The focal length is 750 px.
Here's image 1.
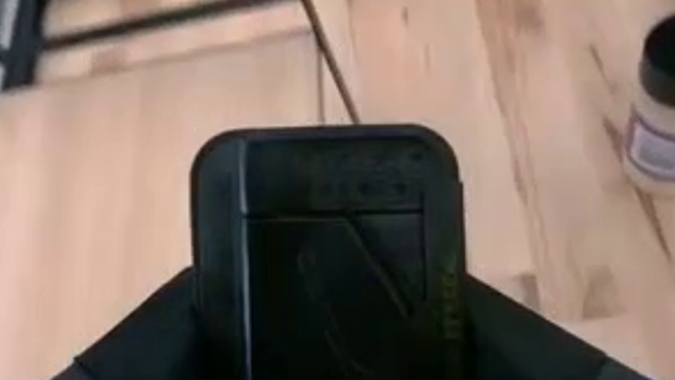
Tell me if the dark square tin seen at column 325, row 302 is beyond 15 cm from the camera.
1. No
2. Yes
1
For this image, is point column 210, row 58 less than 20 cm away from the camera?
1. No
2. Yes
1
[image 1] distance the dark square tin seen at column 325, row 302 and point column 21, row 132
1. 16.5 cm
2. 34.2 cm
2
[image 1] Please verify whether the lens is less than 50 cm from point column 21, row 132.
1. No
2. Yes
2
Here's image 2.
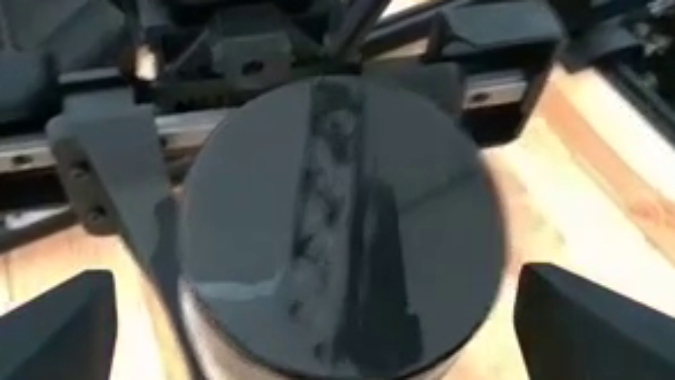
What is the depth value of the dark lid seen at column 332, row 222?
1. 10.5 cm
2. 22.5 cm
1
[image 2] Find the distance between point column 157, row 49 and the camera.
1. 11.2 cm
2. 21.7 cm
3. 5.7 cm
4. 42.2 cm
2
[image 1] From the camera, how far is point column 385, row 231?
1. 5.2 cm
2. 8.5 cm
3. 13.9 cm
2
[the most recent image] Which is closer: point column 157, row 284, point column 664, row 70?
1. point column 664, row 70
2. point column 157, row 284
2
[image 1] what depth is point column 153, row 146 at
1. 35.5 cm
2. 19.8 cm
1
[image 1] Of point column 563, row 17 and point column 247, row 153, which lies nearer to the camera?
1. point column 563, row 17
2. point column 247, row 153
2
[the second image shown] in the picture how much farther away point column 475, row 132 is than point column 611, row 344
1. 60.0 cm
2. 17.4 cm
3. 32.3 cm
2
